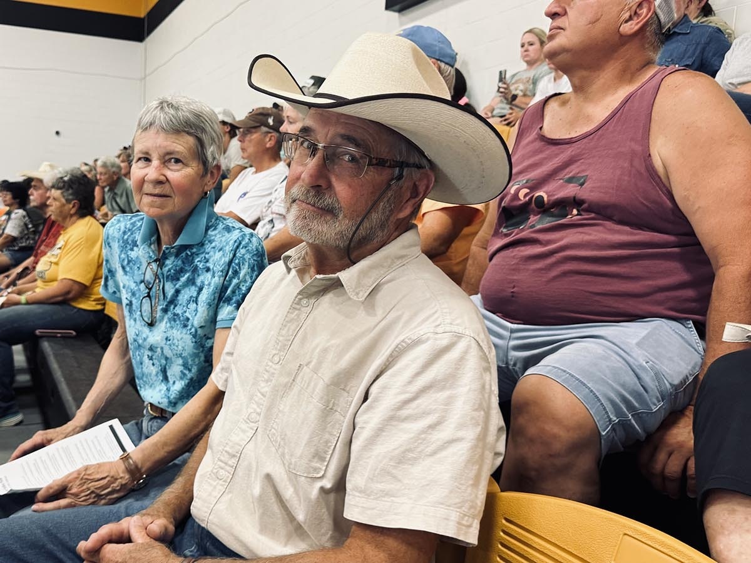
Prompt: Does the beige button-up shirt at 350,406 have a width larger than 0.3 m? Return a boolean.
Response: true

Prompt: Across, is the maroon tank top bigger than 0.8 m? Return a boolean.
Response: false

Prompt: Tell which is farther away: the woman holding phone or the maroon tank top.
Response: the woman holding phone

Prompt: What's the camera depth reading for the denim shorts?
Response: about 1.78 m

